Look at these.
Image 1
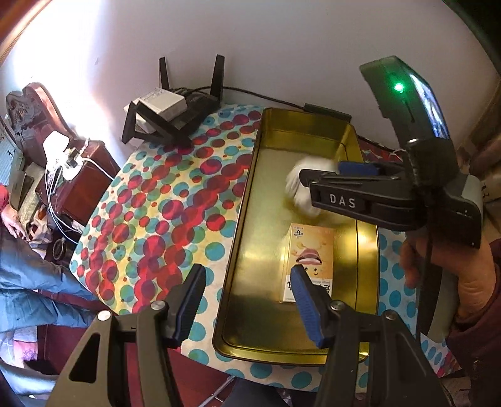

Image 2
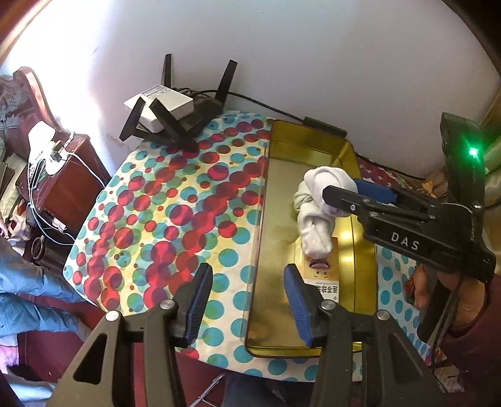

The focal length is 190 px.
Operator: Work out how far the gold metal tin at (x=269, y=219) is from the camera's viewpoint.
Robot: Roughly 10.3 inches
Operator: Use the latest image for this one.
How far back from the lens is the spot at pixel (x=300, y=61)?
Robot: Roughly 10.2 inches
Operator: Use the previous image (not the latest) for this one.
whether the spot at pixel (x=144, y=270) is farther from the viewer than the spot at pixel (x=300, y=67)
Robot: Nope
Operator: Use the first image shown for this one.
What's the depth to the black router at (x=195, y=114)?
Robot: Roughly 12.2 inches
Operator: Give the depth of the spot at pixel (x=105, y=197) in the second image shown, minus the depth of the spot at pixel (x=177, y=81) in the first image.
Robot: -4.1 inches
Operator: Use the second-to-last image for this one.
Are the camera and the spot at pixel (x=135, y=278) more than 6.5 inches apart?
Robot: Yep
